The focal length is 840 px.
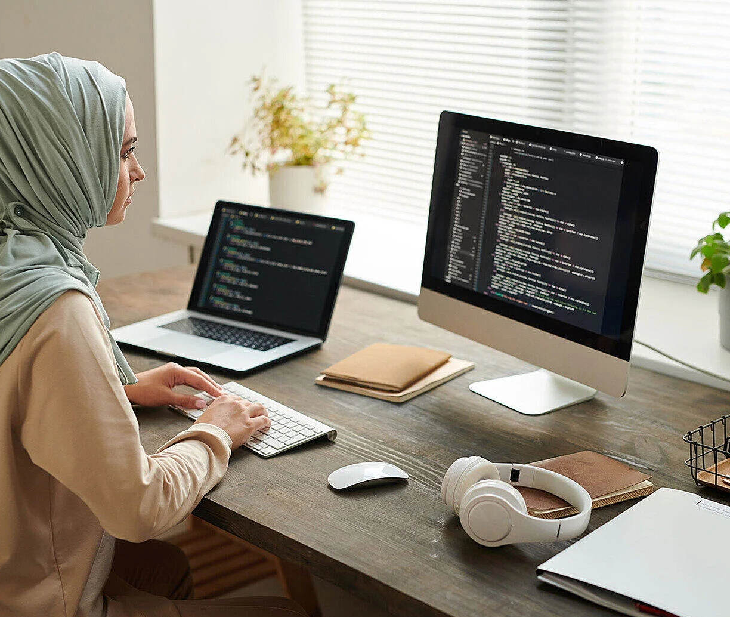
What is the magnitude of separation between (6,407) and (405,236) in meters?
1.76

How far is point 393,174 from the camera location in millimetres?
2761

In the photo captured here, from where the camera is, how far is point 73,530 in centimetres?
113

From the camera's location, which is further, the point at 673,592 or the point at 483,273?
the point at 483,273

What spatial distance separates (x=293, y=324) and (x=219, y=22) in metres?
1.35

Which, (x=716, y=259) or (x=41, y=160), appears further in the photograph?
(x=716, y=259)

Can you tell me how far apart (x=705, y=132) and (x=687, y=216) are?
0.68 feet

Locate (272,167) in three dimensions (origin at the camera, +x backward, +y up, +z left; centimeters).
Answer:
(-260, 44, 29)

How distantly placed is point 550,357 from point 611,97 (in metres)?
1.02

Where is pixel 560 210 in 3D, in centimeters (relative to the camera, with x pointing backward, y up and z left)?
(-136, 16, -32)

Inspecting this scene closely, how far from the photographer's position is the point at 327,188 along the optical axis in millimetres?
2713

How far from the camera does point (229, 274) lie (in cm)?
182

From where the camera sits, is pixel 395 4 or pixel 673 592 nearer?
pixel 673 592

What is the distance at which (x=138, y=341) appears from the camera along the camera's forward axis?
5.57 ft

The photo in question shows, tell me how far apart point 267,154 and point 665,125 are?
4.42 feet

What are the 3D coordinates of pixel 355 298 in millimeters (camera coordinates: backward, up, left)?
(-2076, 26, 24)

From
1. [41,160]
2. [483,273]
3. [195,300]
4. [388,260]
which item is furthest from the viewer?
[388,260]

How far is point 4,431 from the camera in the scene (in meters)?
1.02

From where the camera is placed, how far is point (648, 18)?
204 cm

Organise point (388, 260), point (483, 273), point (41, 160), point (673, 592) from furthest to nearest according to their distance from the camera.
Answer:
1. point (388, 260)
2. point (483, 273)
3. point (41, 160)
4. point (673, 592)

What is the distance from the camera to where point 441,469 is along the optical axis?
4.04ft

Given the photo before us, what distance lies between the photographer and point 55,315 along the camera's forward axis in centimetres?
100

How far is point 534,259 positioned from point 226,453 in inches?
23.7
